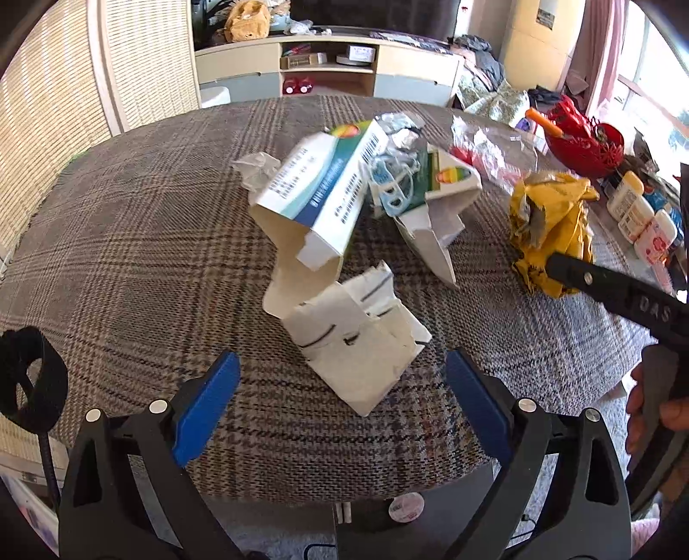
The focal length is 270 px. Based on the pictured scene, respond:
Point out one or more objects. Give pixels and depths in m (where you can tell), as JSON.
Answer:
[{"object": "torn white carton", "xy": [358, 340], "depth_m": 0.132}, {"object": "open blue-and-white box", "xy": [323, 194], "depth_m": 0.138}, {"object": "crumpled yellow paper bag", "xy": [547, 216], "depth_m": 0.142}, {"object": "dark bin", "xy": [388, 526]}, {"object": "torn green-and-white box", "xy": [439, 207], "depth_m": 0.142}, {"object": "plaid cloth", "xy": [129, 241], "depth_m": 0.180}]

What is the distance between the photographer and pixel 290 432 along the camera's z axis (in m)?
0.12

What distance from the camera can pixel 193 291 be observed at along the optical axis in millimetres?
160

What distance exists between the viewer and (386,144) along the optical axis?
0.666ft

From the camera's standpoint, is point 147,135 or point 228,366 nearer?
point 228,366

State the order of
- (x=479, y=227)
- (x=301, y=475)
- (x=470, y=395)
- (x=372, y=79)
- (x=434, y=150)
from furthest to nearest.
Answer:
(x=372, y=79) → (x=479, y=227) → (x=434, y=150) → (x=301, y=475) → (x=470, y=395)

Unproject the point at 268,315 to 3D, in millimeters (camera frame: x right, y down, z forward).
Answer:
(-46, 23, 155)

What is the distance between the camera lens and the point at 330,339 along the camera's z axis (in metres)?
0.12

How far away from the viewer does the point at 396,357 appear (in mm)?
128

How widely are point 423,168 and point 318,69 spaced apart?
140.5cm

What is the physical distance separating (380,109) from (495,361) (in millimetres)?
402

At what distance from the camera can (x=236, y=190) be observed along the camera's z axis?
221mm

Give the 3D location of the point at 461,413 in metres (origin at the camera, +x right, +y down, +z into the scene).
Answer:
(0.066, 0.076, 0.125)

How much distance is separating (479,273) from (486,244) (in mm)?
37

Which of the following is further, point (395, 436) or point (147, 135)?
point (147, 135)

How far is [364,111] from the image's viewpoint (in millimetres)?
357

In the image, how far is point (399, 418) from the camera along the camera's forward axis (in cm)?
12.5

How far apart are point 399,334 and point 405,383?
0.03 metres
